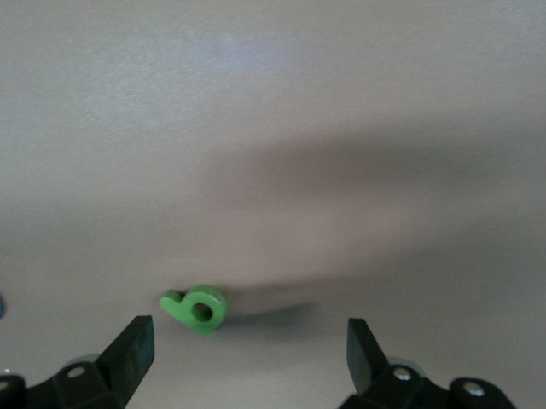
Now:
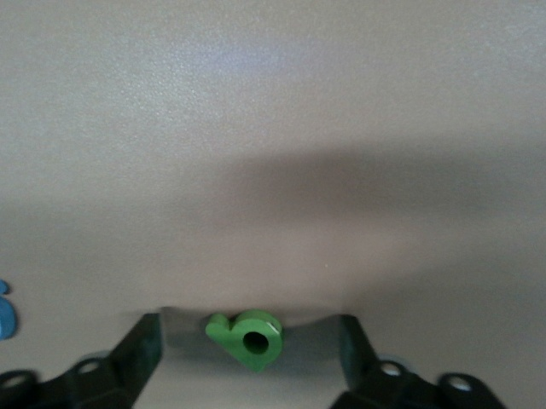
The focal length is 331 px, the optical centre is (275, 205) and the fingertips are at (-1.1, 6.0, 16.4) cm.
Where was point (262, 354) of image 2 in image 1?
[207, 322]
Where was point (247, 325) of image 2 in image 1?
[193, 298]
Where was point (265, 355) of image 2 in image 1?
[210, 322]
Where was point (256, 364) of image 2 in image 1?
[203, 329]
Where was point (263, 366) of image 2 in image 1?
[210, 332]
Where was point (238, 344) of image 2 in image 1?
[186, 314]
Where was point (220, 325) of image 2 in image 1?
[171, 299]
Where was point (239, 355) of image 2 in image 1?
[188, 323]
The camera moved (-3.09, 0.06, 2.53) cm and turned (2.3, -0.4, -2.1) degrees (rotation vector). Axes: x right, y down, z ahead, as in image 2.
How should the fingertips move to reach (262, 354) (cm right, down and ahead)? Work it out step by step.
Match in image 1: (207, 322)
Lens distortion: small
Corrected for the turn = (207, 322) rotated by (-2.3, 0.4, 2.1) degrees = (204, 334)
Parallax in x = 204 - 262 = -58 px
Pixels from centre = 204 - 275 = -71 px
Depth = (focal length × move right - pixels from centre × move ahead) / parallax = (331 × (-3.09) - (-71) × 2.53) / (-58) = (-1022.79 - (-179.63)) / (-58) = -843.16 / (-58) = 14.5 cm
Right of the camera = (x - centre x) × depth / focal length = (262 - 275) × 14.5 / 331 = -0.6 cm
Down from the camera = (y - centre y) × depth / focal length = (354 - 205) × 14.5 / 331 = 6.5 cm
From the fingertips = (right, down, depth) - fingertips = (-0.6, 6.5, 14.5) - (-1.1, 6.0, 16.4) = (0.5, 0.5, -1.9) cm
If I closed now, would that point be between the fingertips? yes
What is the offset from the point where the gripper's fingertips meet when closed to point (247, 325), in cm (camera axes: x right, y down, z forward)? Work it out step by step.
Match in image 1: (193, 298)
Lens distortion: small
Corrected for the turn = (193, 298) rotated by (-2.3, 0.4, 2.1) degrees = (191, 309)
Parallax in x = 191 - 247 = -56 px
Pixels from centre = 191 - 275 = -84 px
Depth = (focal length × move right - pixels from centre × move ahead) / parallax = (331 × (-3.09) - (-84) × 2.53) / (-56) = (-1022.79 - (-212.52)) / (-56) = -810.27 / (-56) = 14.5 cm
Right of the camera = (x - centre x) × depth / focal length = (247 - 275) × 14.5 / 331 = -1.2 cm
Down from the camera = (y - centre y) × depth / focal length = (325 - 205) × 14.5 / 331 = 5.3 cm
From the fingertips = (right, down, depth) - fingertips = (-1.2, 5.3, 14.5) - (-1.1, 6.0, 16.4) = (-0.1, -0.7, -1.9) cm
If I closed now, would that point be between the fingertips? yes
